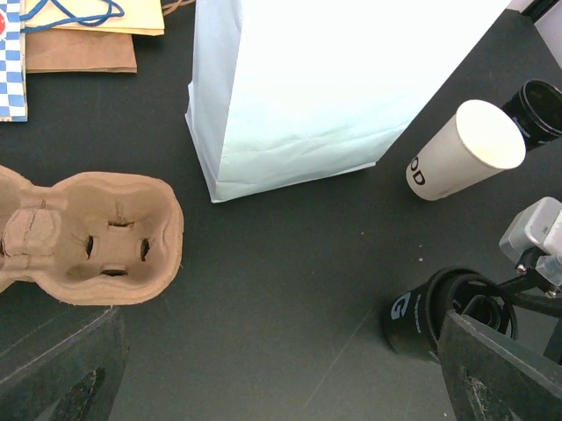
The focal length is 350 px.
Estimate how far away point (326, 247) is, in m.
0.38
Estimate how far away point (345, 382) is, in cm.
33.1
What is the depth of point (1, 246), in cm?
25.3
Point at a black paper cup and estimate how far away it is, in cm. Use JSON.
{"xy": [539, 124], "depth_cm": 42.9}
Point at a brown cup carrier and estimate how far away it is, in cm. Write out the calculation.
Pixel: (94, 237)
Edge pixels: (85, 305), (93, 172)
Apparent size = √((93 - 85)² + (305 - 172)²) = 133 px
Real size ≈ 10.5 cm
Distance = focal length × real size / apparent size = 350 × 10.5 / 133 = 27.6 cm
